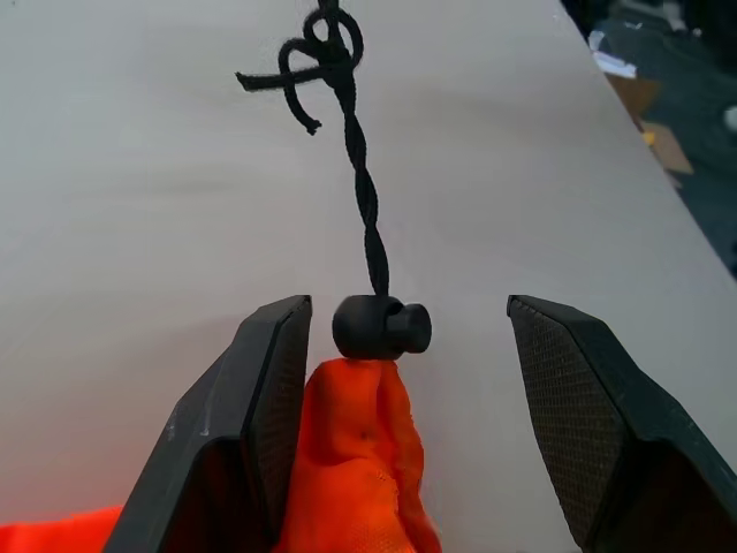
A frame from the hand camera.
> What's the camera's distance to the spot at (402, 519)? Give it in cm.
Approx. 7.9 centimetres
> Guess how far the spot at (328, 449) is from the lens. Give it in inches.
Approx. 3.1 inches
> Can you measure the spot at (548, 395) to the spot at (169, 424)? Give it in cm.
Approx. 6.4 centimetres
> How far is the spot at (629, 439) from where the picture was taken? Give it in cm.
Approx. 6.0 centimetres
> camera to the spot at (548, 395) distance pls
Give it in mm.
Approx. 83 millimetres
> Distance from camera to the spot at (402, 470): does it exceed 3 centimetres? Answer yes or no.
Yes
